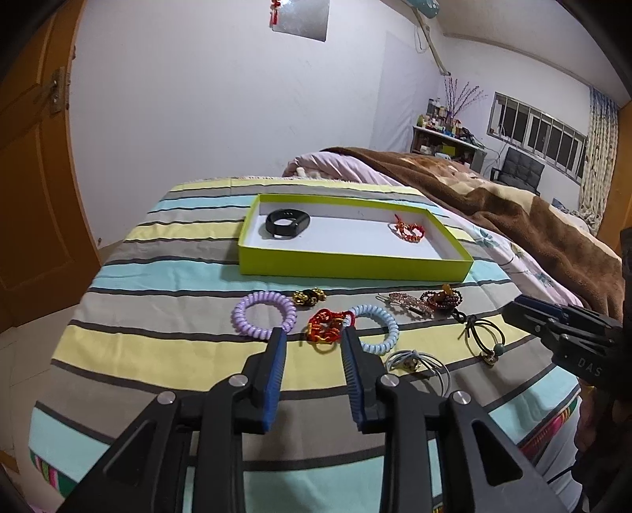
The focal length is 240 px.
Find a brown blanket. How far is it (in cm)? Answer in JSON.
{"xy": [514, 204], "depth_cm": 55.6}
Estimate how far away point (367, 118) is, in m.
1.606
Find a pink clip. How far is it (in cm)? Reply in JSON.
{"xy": [411, 303], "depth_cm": 22.7}
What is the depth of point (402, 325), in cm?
21.1
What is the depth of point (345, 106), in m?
1.423
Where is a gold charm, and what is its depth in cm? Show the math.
Position in the image: (309, 296)
Edges: (292, 301), (326, 295)
Span in pixels = √((326 − 292)² + (301 − 295)²) = 35 px
Real span ≈ 3.2 cm
Distance = focal length × real span ÷ span in pixels = 240 × 3.2 ÷ 35 = 21.9 cm
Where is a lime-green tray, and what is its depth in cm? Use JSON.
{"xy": [354, 268], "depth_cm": 24.4}
